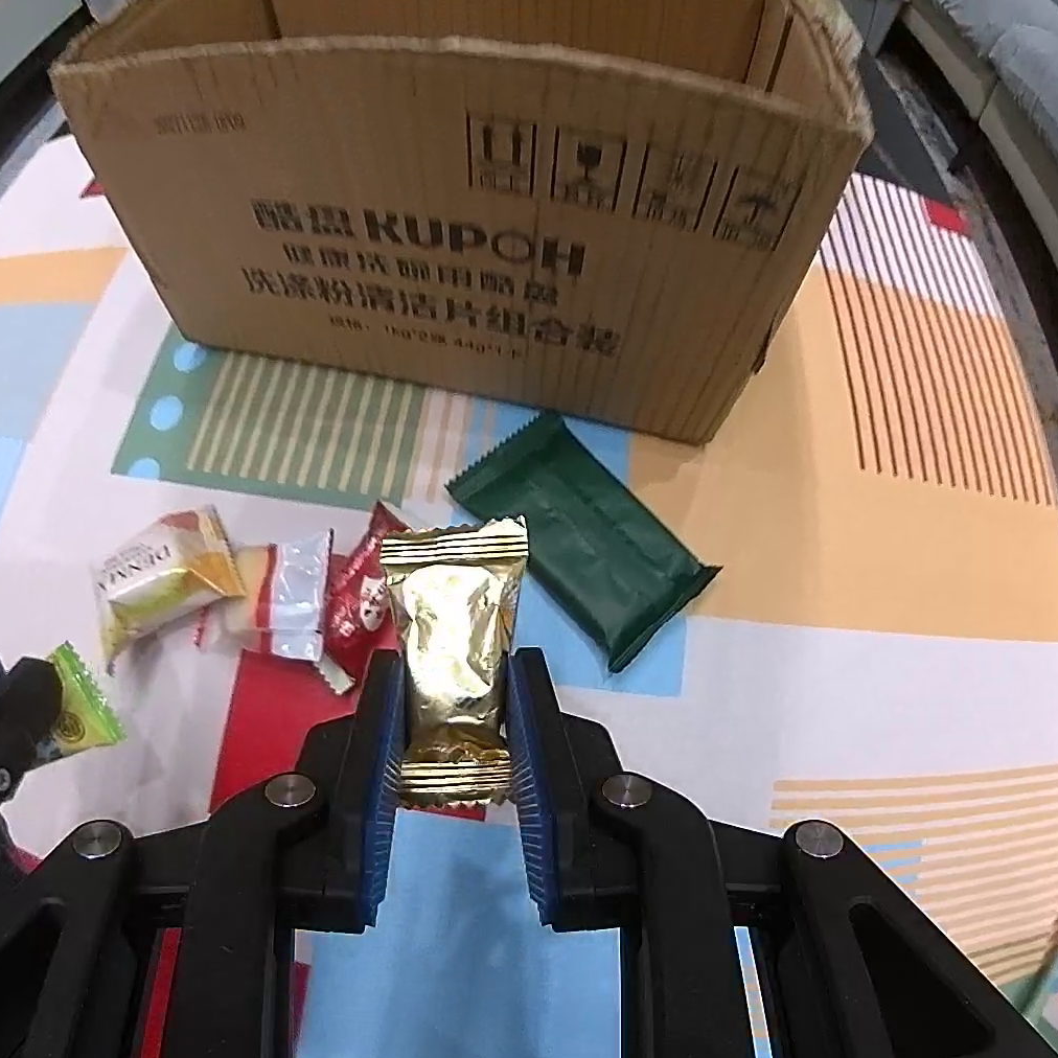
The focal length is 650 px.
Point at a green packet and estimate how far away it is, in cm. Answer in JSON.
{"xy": [611, 565], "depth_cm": 21.8}
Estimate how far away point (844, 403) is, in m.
0.25
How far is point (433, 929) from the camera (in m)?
0.18
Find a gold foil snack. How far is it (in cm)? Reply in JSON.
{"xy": [454, 583], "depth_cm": 12.0}
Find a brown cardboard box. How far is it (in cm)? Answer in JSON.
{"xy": [529, 163], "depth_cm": 14.3}
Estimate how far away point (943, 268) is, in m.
0.29
